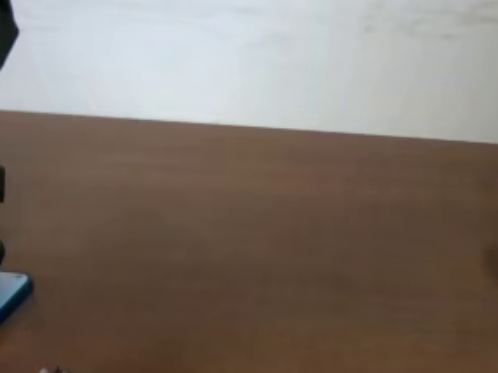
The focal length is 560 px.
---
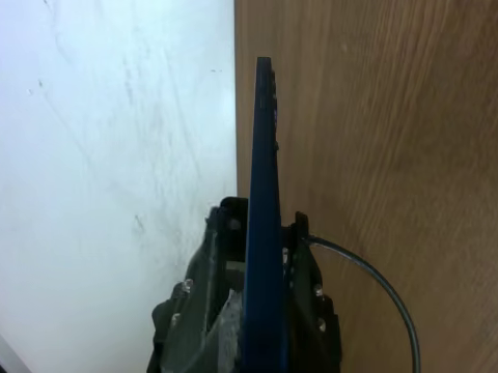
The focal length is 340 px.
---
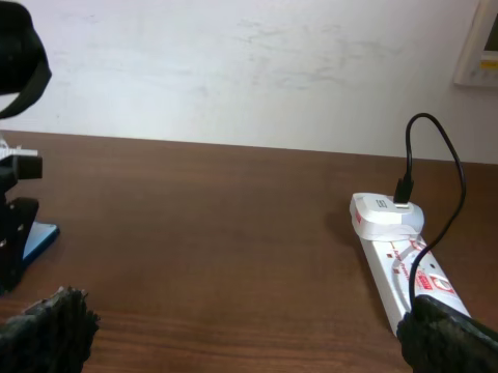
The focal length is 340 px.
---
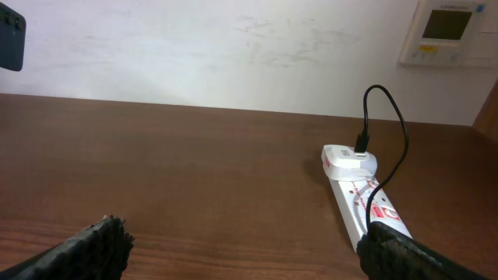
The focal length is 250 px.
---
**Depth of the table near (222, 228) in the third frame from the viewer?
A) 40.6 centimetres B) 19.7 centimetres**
A

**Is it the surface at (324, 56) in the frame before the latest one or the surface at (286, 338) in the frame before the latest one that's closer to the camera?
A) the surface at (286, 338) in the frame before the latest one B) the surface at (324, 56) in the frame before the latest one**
A

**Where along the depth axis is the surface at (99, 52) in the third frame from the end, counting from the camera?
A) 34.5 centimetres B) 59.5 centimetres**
A

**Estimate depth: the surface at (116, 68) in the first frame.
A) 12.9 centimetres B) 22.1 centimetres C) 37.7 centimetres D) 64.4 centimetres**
D

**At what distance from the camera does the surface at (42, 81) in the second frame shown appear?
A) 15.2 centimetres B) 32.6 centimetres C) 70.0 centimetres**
B

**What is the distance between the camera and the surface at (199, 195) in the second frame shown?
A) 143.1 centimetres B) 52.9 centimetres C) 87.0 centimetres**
B

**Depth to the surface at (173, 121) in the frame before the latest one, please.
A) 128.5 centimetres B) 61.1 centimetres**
B

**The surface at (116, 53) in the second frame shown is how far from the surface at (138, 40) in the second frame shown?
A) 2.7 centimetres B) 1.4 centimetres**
A

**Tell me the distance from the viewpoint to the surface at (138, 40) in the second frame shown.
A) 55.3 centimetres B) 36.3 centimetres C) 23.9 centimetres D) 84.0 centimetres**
B

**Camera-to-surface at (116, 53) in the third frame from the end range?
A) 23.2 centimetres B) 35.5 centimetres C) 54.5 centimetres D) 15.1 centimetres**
B

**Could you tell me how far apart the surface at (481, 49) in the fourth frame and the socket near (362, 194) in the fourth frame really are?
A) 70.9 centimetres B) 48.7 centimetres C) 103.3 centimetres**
B

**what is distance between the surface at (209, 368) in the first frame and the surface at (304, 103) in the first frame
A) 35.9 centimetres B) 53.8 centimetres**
A

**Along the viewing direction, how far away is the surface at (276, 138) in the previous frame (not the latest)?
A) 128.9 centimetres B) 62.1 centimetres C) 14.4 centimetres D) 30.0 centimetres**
B

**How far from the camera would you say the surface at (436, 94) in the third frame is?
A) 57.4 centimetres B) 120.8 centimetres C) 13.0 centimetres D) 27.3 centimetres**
A

